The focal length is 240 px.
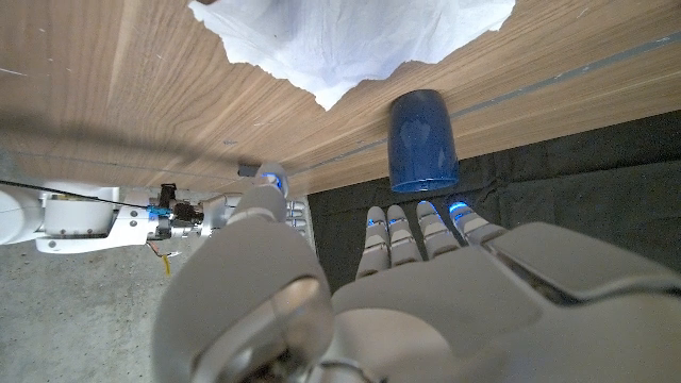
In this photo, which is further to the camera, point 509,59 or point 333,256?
point 333,256

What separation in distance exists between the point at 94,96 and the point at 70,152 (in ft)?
0.863

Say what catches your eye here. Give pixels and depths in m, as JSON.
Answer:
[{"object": "cup", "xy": [422, 138], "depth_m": 0.279}, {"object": "towel", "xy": [351, 38], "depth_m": 0.201}]

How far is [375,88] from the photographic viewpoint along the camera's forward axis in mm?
281

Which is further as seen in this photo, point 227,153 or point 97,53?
point 227,153

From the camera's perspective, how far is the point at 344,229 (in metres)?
1.011

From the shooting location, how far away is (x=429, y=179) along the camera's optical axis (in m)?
0.278

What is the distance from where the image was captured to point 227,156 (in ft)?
1.589

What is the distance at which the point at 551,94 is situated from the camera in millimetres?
309

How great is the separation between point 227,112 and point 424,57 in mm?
248

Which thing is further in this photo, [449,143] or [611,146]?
[611,146]

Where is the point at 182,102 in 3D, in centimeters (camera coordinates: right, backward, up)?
(-19.3, -28.6, 11.2)

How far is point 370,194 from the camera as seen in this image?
89.2 cm

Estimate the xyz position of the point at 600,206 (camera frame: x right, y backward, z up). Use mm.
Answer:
(548, -500, -7)

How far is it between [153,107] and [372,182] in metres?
0.684

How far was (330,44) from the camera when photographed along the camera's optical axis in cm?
20.4

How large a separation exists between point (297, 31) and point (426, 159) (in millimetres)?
181

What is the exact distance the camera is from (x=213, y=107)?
0.302m
